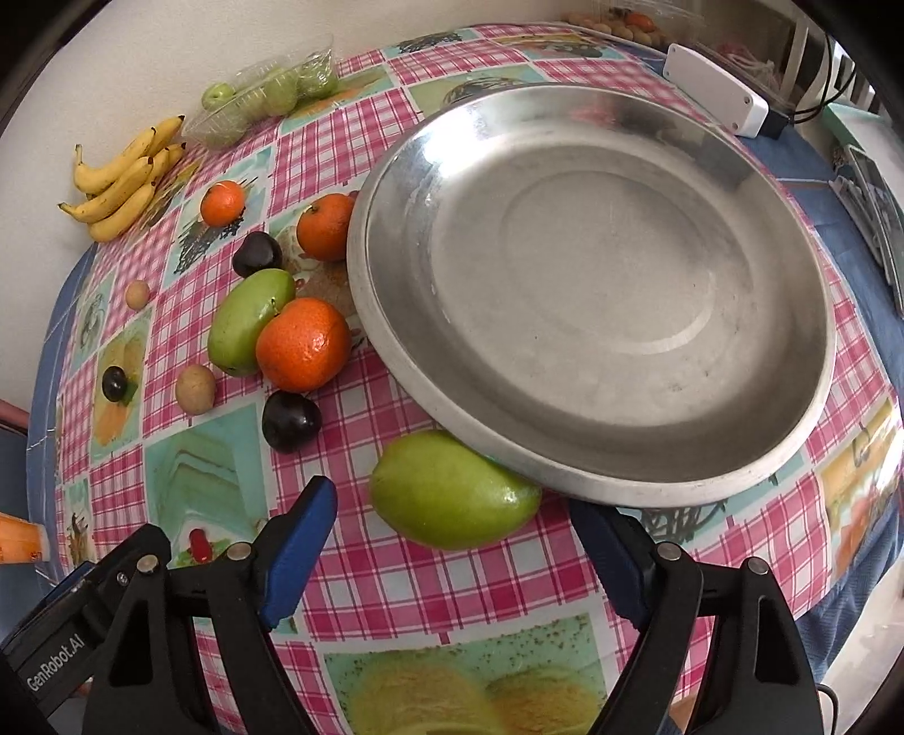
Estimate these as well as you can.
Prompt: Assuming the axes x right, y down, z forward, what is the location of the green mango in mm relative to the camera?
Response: [0, 29, 94]

